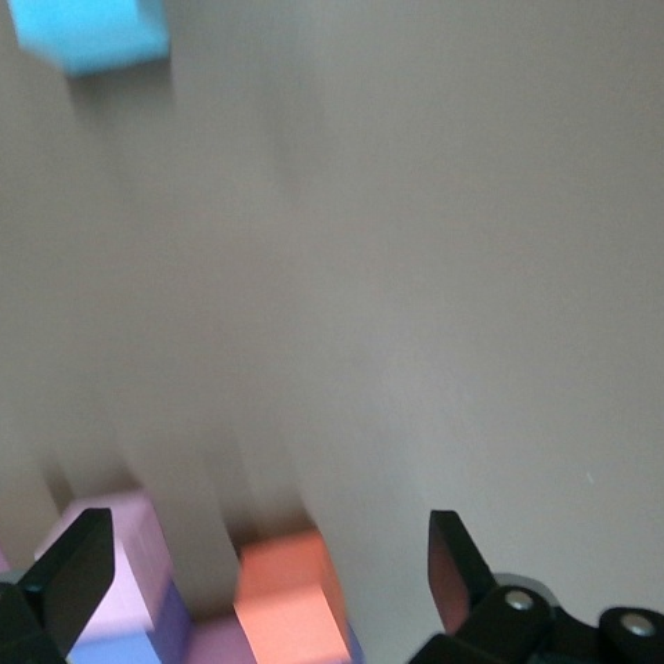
Question: Suppose someone pokes the pink block located at (129, 607) so it slides left in the picture; does it go away from the centre or toward the centre of the frame?
Answer: away from the centre

Question: To move the view from the pink block located at (129, 607) over to the orange block located at (289, 595), should the camera pan left or right?
Answer: right

